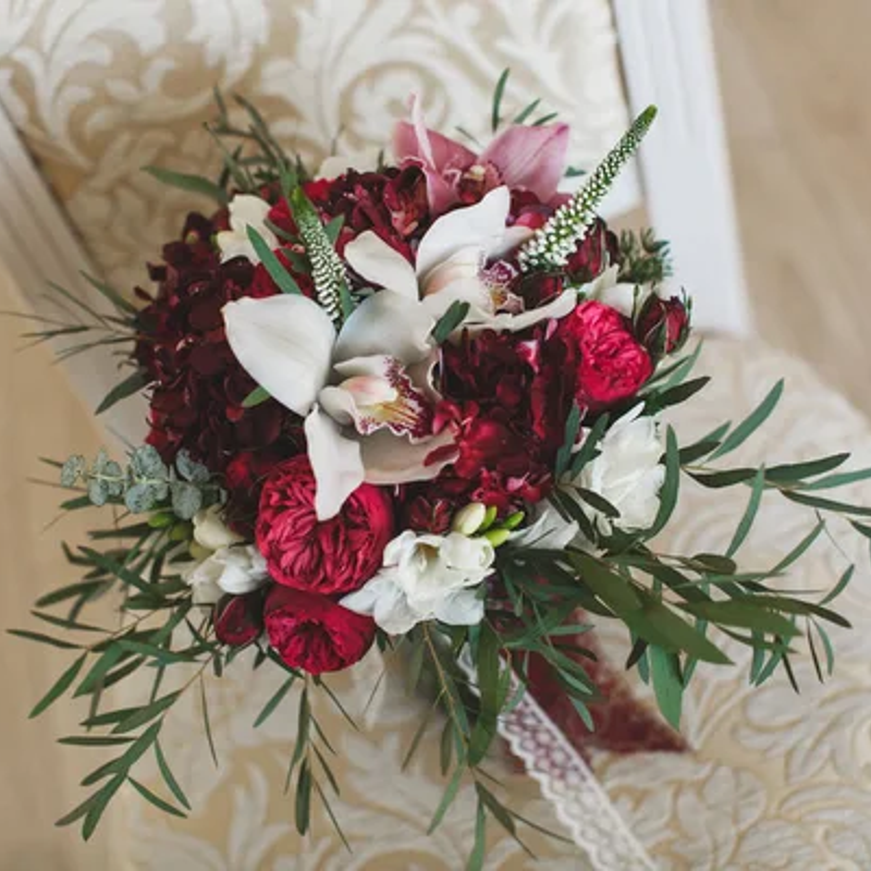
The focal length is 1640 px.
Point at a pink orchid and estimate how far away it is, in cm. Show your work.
Location: (484, 168)
Endpoints: (397, 157), (562, 164)
Apparent span = sqrt((562 - 397)^2 + (164 - 157)^2) = 165 px
True span ≈ 7.9 cm
Distance = focal length * true span / apparent span = 1640 * 7.9 / 165 = 78.5 cm
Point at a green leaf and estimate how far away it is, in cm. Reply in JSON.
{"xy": [856, 508], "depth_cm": 74.1}
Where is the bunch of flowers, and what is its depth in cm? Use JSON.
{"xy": [416, 451], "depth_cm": 69.3}
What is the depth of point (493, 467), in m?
0.69
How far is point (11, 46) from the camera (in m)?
0.85
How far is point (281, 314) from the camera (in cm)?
67.5
